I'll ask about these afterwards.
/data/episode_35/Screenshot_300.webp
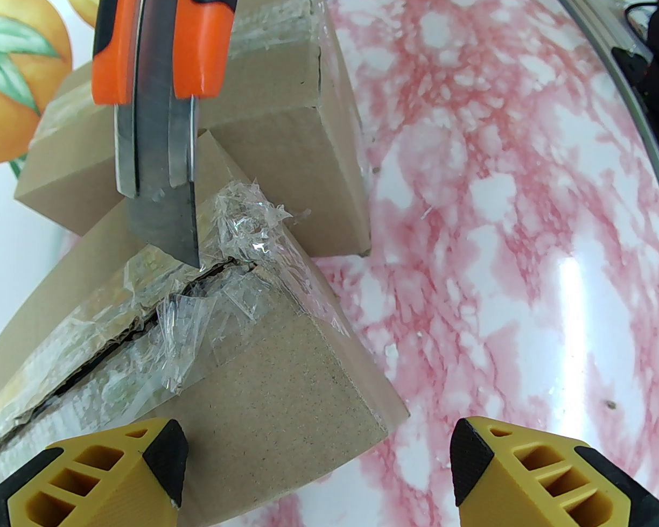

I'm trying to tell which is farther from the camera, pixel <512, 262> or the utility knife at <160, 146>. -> pixel <512, 262>
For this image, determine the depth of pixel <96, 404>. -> around 10.3 cm
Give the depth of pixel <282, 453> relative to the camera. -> around 8.9 cm
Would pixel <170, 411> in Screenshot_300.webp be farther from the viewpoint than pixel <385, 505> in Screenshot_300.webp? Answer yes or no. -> no
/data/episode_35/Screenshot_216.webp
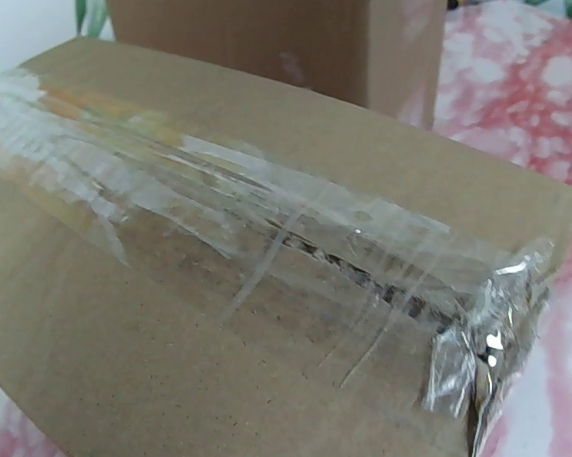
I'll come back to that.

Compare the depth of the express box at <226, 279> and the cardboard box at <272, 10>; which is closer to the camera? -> the express box
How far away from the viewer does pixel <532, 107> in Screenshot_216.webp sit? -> around 43.8 cm
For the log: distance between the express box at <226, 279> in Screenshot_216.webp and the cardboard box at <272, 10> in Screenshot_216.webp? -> around 20.6 cm
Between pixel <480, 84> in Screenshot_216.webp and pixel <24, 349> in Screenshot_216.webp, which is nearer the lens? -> pixel <24, 349> in Screenshot_216.webp
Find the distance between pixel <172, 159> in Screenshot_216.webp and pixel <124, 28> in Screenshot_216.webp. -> around 27.6 cm
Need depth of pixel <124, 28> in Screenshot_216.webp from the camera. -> around 36.8 cm
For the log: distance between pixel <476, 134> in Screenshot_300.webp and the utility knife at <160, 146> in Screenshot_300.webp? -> around 29.6 cm
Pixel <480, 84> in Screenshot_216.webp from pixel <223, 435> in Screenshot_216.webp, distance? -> around 46.0 cm
